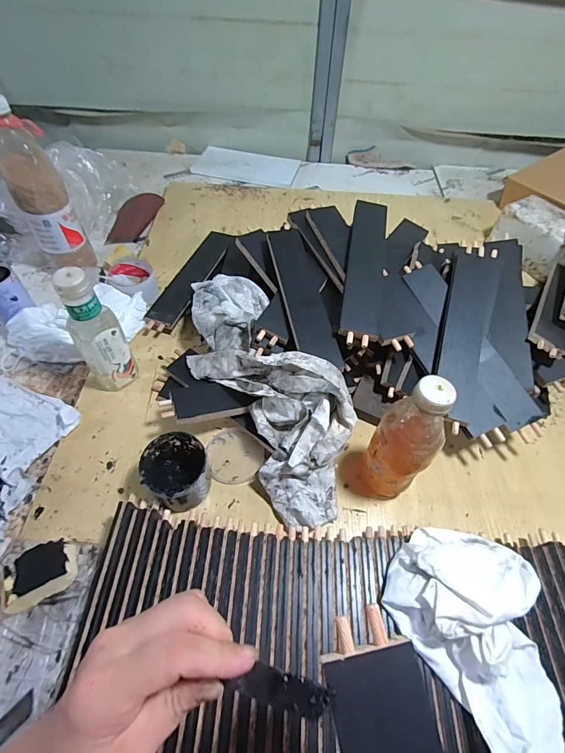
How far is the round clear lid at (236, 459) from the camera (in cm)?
53.8
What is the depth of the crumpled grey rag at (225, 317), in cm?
62.0
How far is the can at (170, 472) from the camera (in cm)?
48.0
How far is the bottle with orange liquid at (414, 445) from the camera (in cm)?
44.8
